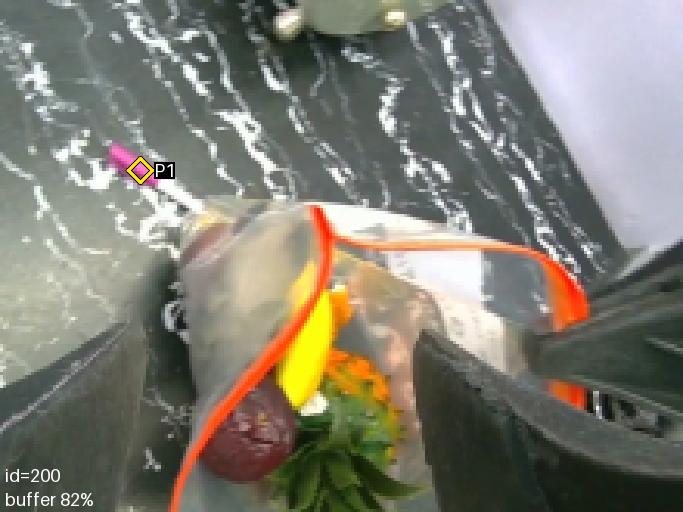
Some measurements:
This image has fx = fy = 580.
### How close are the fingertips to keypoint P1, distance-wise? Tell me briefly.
roughly 11.7 inches

